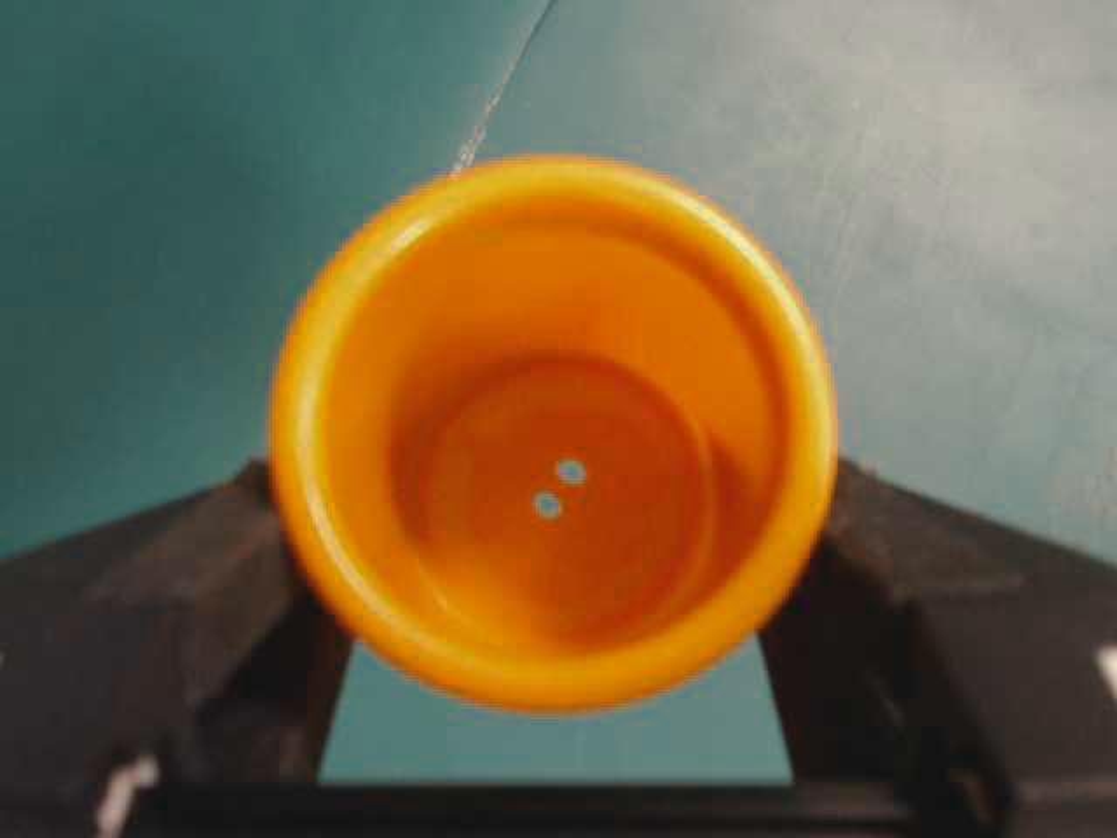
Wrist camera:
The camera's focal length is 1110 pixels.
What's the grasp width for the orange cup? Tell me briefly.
The orange cup is roughly 5.6 cm across.
